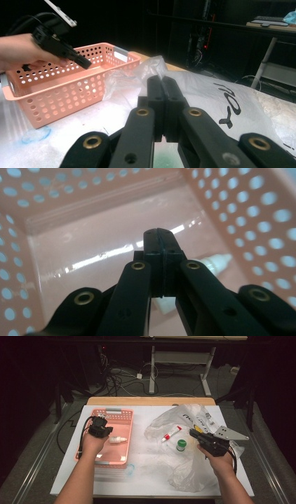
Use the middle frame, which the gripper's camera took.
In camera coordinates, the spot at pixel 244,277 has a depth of 15.9cm.
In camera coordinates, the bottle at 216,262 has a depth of 14.1cm.
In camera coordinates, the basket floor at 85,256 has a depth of 16.3cm.
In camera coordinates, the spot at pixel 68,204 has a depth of 17.2cm.
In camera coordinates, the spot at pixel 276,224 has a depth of 11.2cm.
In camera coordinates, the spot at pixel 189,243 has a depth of 17.1cm.
